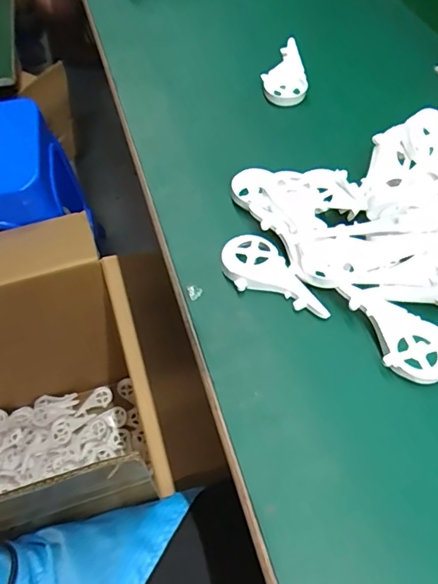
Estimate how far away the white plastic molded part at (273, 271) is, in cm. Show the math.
Opposite edges: (251, 235), (321, 319)
Real size ~ 8.6 cm
Size in pixels = sqrt((321 - 251)**2 + (319 - 235)**2) = 109 px
Focal length ~ 490 px
Depth = focal length * real size / size in pixels = 490 * 8.6 / 109 = 38.7 cm
